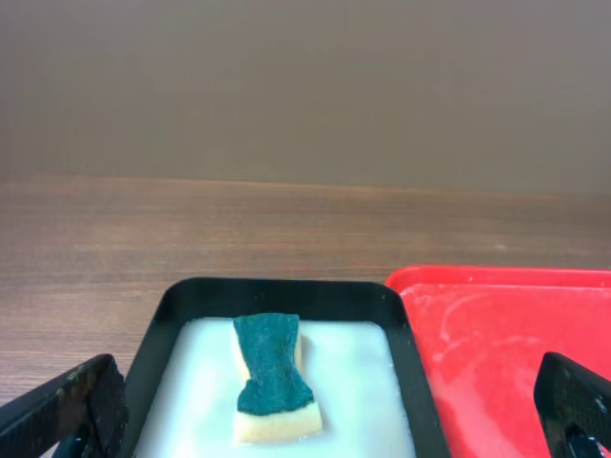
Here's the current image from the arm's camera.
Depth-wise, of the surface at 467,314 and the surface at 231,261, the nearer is the surface at 467,314.
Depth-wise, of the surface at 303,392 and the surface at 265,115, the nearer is the surface at 303,392.
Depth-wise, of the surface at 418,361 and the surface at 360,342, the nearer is the surface at 418,361.
